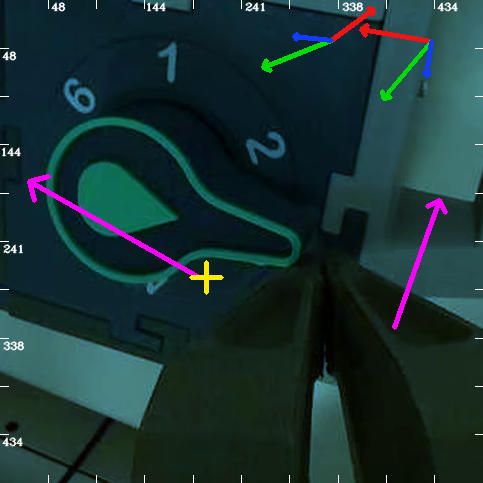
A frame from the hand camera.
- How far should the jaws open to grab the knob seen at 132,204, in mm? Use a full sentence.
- Measured across, the knob seen at 132,204 comes to 52 mm.
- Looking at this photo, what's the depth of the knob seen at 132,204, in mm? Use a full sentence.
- From the viewpoint of this photo, the knob seen at 132,204 is 142 mm away.
